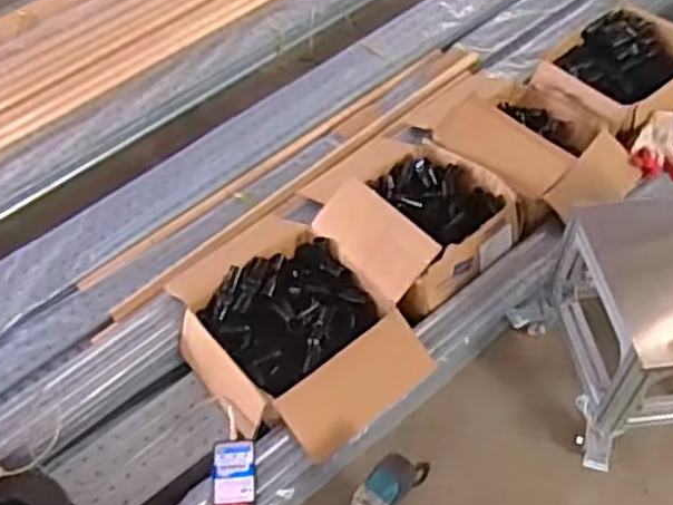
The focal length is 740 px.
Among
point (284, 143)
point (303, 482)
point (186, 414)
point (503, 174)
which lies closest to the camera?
point (303, 482)

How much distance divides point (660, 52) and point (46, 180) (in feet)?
5.130

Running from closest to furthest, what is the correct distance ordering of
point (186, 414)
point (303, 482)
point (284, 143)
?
point (303, 482), point (186, 414), point (284, 143)

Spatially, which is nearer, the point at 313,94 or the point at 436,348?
the point at 436,348

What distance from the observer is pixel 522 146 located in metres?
1.689

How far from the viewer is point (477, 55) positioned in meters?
2.031

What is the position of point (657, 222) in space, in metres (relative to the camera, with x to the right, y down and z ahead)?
(0.814, -0.076, 1.938)

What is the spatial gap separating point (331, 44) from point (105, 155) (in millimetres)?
745

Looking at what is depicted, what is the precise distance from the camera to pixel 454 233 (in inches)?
60.91

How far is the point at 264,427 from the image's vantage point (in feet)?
4.478

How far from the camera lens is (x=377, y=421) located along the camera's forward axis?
137.8 centimetres

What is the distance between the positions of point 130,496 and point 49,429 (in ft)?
0.677

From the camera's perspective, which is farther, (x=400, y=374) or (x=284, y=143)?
(x=284, y=143)

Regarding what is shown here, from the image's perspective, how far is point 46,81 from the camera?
1.990 metres

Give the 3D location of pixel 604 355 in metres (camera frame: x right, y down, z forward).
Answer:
(0.508, 0.195, 1.445)

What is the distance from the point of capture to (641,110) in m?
1.759

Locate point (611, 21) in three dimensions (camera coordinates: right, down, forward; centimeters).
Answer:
(70.0, -59.0, 194.6)

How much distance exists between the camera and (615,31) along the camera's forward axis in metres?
1.916

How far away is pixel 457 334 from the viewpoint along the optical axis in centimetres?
148.2

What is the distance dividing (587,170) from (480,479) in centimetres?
69.7

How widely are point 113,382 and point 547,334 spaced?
2.949ft

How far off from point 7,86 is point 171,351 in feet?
3.281
